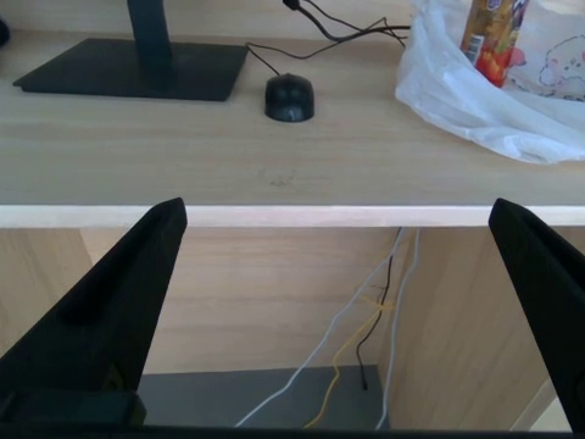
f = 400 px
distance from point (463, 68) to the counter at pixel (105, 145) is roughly 31.9cm
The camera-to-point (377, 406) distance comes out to 109.7cm.
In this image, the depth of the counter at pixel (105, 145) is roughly 34.5cm.
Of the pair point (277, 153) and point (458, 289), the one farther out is point (458, 289).
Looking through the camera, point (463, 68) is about 35.3cm away.
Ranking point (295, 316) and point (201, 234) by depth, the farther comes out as point (295, 316).
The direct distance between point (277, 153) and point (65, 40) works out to 45.2cm.
